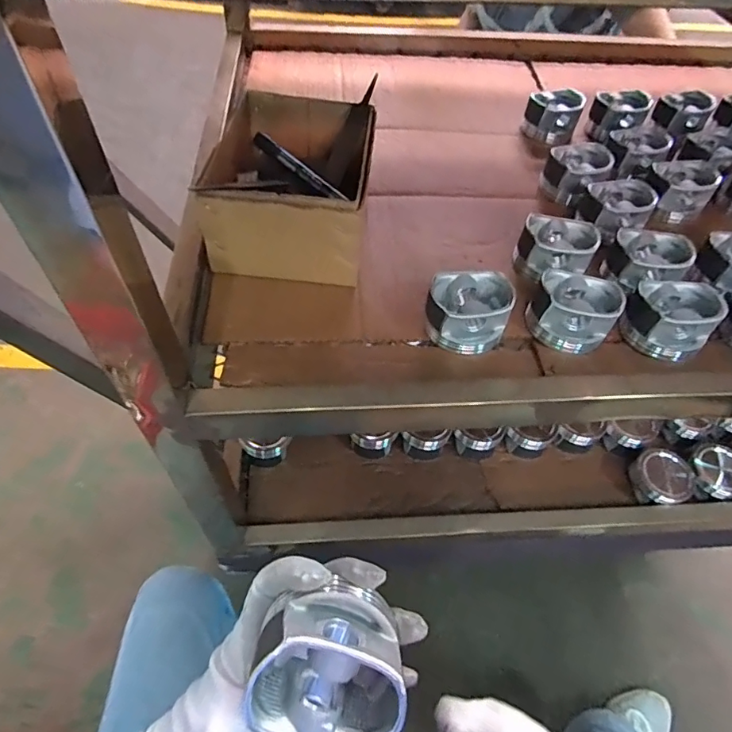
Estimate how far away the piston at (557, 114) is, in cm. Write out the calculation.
Endpoints: (523, 116), (580, 116)
Real size ≈ 8.3 cm
Size in the image = 580 - 523 = 57 px
Focal length ≈ 500 px
Distance = focal length × real size / size in the image = 500 × 8.3 / 57 = 72.8 cm
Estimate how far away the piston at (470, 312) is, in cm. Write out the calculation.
Endpoints: (424, 307), (513, 307)
Real size ≈ 8.3 cm
Size in the image = 513 - 424 = 89 px
Distance = focal length × real size / size in the image = 500 × 8.3 / 89 = 46.6 cm
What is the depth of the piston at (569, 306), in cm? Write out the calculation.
Endpoints: (529, 301), (614, 325)
Real size ≈ 8.4 cm
Size in the image = √((614 - 529)² + (325 - 301)²) = 88 px
Distance = focal length × real size / size in the image = 500 × 8.4 / 88 = 47.7 cm
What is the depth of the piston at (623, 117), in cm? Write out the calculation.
Endpoints: (585, 131), (653, 99)
Real size ≈ 10.9 cm
Size in the image = √((653 - 585)² + (131 - 99)²) = 75 px
Distance = focal length × real size / size in the image = 500 × 10.9 / 75 = 72.7 cm
